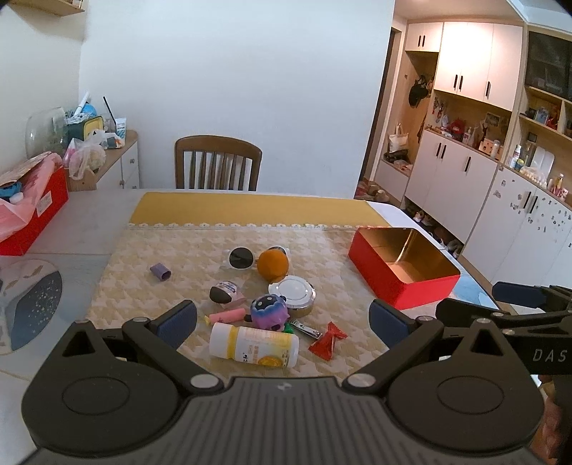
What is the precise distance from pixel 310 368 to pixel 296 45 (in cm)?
135.8

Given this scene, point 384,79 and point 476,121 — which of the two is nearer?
point 476,121

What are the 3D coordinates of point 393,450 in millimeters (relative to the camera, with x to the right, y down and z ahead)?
(20, 38, 34)

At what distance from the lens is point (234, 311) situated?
36.8 cm

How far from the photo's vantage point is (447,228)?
2.183m

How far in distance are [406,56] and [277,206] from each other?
309.7cm

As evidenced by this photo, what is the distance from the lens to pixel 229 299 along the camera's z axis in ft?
1.253

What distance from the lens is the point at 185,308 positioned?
0.125m

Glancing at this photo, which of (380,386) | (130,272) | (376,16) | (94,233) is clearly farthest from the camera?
(376,16)

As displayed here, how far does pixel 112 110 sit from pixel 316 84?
3.438ft

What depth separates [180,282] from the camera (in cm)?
41.7

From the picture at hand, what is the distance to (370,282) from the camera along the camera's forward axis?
0.482 meters

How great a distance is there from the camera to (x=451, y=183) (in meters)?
2.086

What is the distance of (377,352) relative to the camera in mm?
354

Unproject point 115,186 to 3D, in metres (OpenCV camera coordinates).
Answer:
(-0.634, -0.195, 0.855)

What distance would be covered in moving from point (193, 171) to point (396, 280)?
3.817ft

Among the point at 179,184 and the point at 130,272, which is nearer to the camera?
the point at 130,272

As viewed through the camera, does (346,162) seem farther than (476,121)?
No

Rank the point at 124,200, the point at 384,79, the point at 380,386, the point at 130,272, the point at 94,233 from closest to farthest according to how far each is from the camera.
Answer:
1. the point at 380,386
2. the point at 130,272
3. the point at 94,233
4. the point at 124,200
5. the point at 384,79

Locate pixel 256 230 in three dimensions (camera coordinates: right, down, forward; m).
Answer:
(-0.059, -0.017, 0.586)

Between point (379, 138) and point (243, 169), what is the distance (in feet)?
7.959

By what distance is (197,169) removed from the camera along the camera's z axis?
52.08 inches

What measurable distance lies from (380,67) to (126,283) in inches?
61.55
